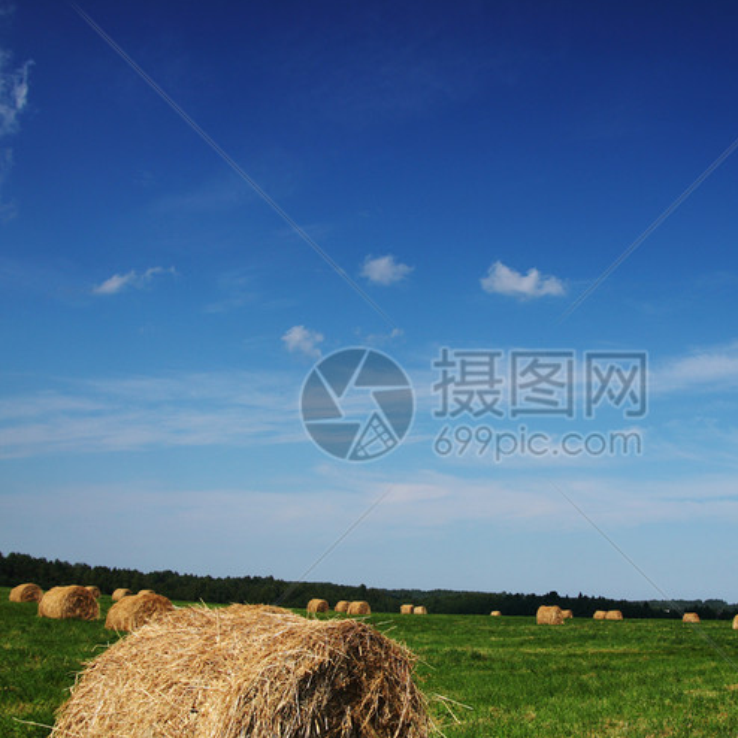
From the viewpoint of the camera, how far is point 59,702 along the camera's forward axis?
12.6 metres

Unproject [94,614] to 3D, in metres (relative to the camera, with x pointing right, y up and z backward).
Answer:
(-10.82, -10.03, -34.36)

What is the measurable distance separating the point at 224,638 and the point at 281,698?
78cm

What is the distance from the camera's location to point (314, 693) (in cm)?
657

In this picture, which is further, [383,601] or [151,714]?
[383,601]

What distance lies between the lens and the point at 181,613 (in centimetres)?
747

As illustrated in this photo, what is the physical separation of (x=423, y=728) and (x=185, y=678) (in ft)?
7.26

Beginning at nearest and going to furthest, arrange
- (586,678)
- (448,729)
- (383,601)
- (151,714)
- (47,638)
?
(151,714) < (448,729) < (586,678) < (47,638) < (383,601)

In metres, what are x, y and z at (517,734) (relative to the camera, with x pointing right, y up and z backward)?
(2.18, -5.37, -11.60)

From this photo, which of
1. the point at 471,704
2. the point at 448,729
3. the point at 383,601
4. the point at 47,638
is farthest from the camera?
the point at 383,601

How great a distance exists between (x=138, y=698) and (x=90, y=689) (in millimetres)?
647

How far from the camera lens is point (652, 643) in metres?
32.7

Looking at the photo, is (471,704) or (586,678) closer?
(471,704)

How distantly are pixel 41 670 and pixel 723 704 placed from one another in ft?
42.1

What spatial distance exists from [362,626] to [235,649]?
3.67 ft

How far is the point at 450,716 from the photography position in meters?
13.1

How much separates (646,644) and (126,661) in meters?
29.6

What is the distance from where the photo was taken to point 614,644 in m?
32.3

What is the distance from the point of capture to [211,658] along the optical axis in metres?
6.57

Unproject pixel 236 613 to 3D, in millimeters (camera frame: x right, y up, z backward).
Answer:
(-1120, -2155, -7281)

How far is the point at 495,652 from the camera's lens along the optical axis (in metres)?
27.5

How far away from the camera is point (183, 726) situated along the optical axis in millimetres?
6197

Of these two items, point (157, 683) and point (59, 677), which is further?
point (59, 677)
